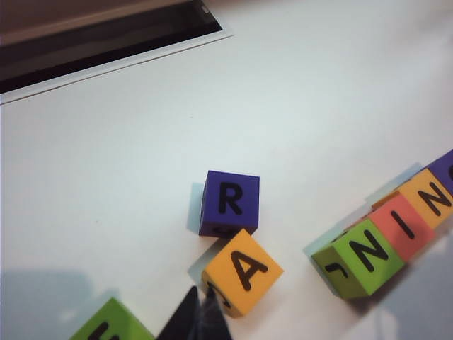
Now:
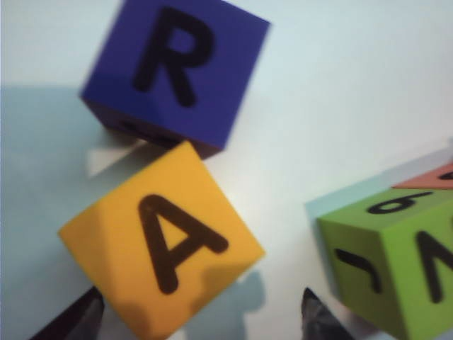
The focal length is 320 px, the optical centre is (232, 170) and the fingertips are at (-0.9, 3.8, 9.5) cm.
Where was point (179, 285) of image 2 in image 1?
[251, 287]
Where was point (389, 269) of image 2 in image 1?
[343, 261]
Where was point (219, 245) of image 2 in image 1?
[264, 269]
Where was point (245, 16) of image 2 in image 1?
[249, 177]
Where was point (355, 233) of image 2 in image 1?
[326, 252]
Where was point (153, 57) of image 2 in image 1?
[223, 200]
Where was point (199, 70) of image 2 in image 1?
[240, 200]
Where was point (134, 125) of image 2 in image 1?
[219, 228]
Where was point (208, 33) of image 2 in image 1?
[239, 187]
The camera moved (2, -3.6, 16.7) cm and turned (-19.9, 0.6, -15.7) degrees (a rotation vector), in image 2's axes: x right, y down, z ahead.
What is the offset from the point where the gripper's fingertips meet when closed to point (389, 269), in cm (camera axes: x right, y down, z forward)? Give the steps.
Match in image 1: (343, 261)
Lens distortion: small
Corrected for the turn = (343, 261) rotated by (19.9, -0.6, 15.7) degrees = (321, 173)
Disparity in y = 173 - 269 = -96 px
Pixels from centre = 173 - 170 = 3 px
Depth = (focal length * move down - pixels from centre * move ahead) / disparity = (320 * (-3.6) - 3 * 16.7) / (-96) = (-1152 - 50.1) / (-96) = -1202.1 / (-96) = 12.5 cm
Right of the camera = (x - centre x) * depth / focal length = (389 - 232) * 12.5 / 320 = 6.1 cm
Down from the camera = (y - centre y) * depth / focal length = (269 - 170) * 12.5 / 320 = 3.9 cm
Offset = (right, down, depth) - fingertips = (6.1, 3.9, 12.5) - (-0.9, 3.8, 9.5) = (7.0, 0.1, 3.0) cm
Between the fingers? no
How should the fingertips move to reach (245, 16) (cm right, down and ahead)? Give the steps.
Match in image 1: (249, 177)
Lens distortion: small
Corrected for the turn = (249, 177) rotated by (19.9, -0.6, 15.7) degrees = (260, 68)
Disparity in y = 68 - 16 = 52 px
Pixels from centre = 68 - 170 = -102 px
Depth = (focal length * move down - pixels from centre * move ahead) / disparity = (320 * (-3.6) - (-102) * 16.7) / 52 = (-1152 - (-1703.4)) / 52 = 551.4 / 52 = 10.6 cm
Right of the camera = (x - centre x) * depth / focal length = (245 - 232) * 10.6 / 320 = 0.4 cm
Down from the camera = (y - centre y) * depth / focal length = (16 - 170) * 10.6 / 320 = -5.1 cm
Offset = (right, down, depth) - fingertips = (0.4, -5.1, 10.6) - (-0.9, 3.8, 9.5) = (1.3, -8.9, 1.1) cm
Between the fingers? no
